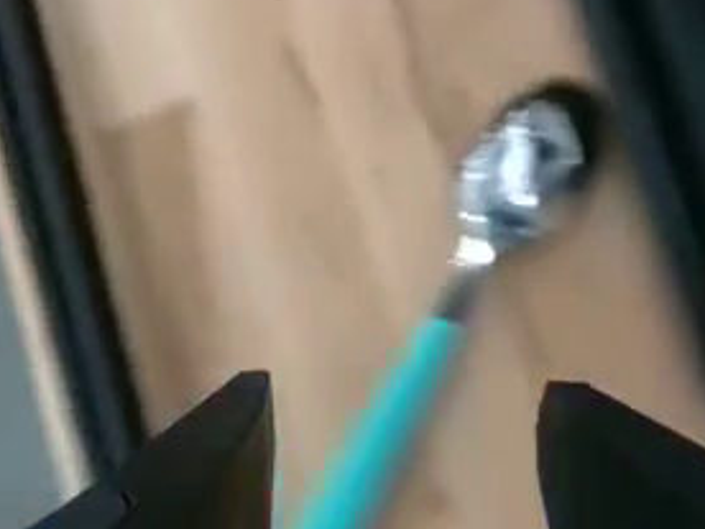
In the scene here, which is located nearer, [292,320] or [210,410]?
[210,410]

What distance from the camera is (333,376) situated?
0.277 meters

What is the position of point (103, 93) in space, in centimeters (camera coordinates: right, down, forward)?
(-9.2, -6.3, 30.3)

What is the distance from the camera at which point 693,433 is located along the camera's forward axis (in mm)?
246

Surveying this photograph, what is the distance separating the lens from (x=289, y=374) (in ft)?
0.922

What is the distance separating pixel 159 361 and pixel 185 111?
0.090m

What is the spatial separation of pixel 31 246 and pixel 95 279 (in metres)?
0.025

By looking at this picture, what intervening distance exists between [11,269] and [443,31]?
0.566 feet

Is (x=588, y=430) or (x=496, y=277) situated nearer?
(x=588, y=430)

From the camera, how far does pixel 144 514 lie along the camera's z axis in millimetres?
67

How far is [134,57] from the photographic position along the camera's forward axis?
0.301m

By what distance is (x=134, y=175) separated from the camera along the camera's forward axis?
299 mm

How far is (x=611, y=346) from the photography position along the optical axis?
0.253 metres

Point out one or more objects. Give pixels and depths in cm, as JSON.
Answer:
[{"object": "teal-handled spoon", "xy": [427, 371], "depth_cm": 25.8}]

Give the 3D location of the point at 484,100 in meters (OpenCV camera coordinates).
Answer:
(0.042, -0.052, 0.266)

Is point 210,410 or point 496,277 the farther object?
point 496,277

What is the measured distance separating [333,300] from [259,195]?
4.5 cm

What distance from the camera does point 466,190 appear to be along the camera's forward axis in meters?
0.261
